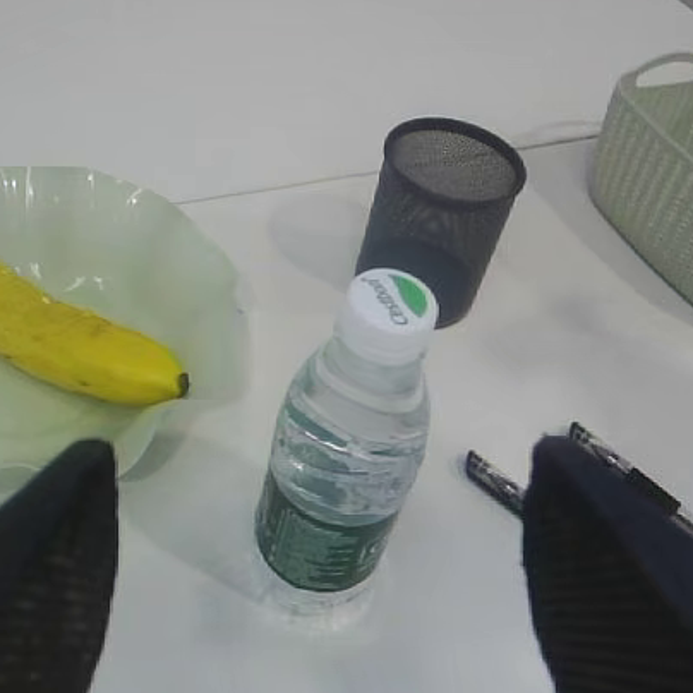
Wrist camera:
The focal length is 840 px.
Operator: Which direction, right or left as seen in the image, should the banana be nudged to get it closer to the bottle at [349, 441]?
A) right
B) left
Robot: A
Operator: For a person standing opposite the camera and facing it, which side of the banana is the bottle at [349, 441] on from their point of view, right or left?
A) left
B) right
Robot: A
